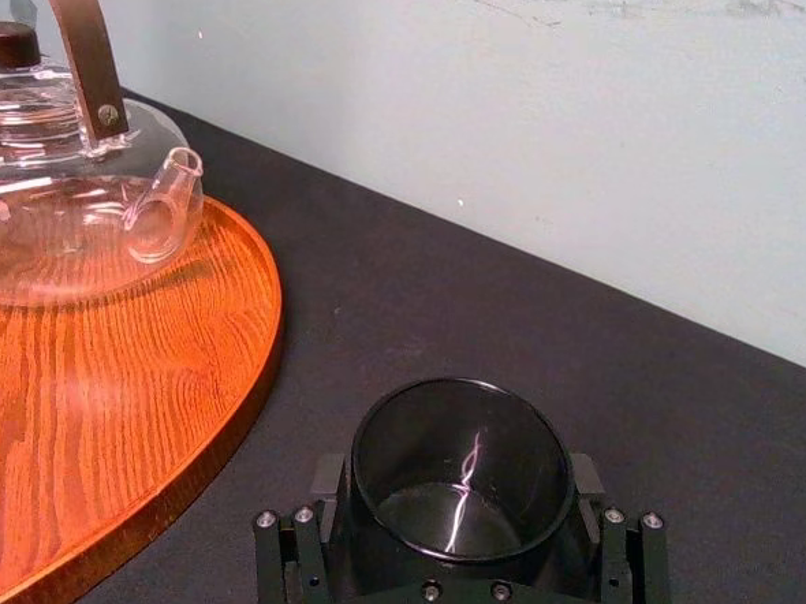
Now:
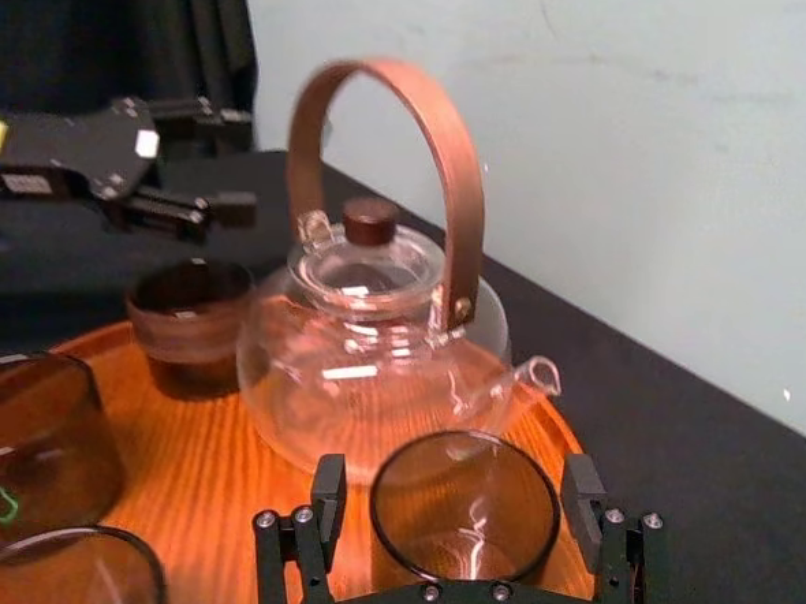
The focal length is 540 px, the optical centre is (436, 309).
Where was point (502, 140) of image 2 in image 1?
[205, 0]
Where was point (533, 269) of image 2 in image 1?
[261, 133]
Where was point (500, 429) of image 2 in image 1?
[177, 230]
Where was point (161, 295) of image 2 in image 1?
out of view
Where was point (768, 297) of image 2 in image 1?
[432, 119]
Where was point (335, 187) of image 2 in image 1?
hidden
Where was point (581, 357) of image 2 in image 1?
[296, 196]
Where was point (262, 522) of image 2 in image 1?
on the gripper
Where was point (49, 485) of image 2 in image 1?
out of view
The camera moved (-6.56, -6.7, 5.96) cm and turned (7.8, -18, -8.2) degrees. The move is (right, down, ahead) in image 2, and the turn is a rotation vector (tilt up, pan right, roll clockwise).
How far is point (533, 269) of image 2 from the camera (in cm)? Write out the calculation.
Match in image 1: (261, 133)
Lens distortion: small
With the camera's turn undone = (261, 133) rotated by (-7.8, 18, 8.2) degrees = (458, 208)
Parallax in x = 458 - 533 = -75 px
Pixels from centre = 458 - 436 = 22 px
Depth = (focal length * move right - pixels from centre * move ahead) / parallax = (540 * (-6.56) - 22 * 5.96) / (-75) = (-3542.4 - 131.12) / (-75) = -3673.52 / (-75) = 49.0 cm
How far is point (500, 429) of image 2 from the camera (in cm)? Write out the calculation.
Match in image 1: (177, 230)
Lens distortion: small
With the camera's turn undone = (177, 230) rotated by (-7.8, 18, 8.2) degrees = (373, 287)
Parallax in y = 287 - 429 = -142 px
Pixels from centre = 287 - 309 = -22 px
Depth = (focal length * move down - pixels from centre * move ahead) / parallax = (540 * (-6.7) - (-22) * 5.96) / (-142) = (-3618 - (-131.12)) / (-142) = -3486.88 / (-142) = 24.6 cm
